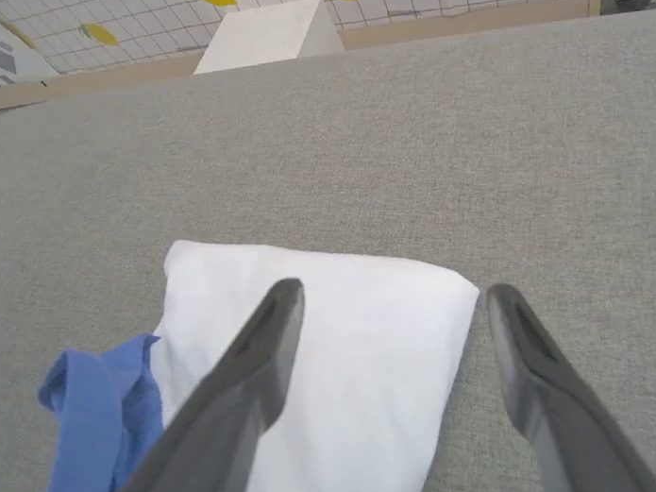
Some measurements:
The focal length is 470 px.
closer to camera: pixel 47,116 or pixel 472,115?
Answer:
pixel 472,115
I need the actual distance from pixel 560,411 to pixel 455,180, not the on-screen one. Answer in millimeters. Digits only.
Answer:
194
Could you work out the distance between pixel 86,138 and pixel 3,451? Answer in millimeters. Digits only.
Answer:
277
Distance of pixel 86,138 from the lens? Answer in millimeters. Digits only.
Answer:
452
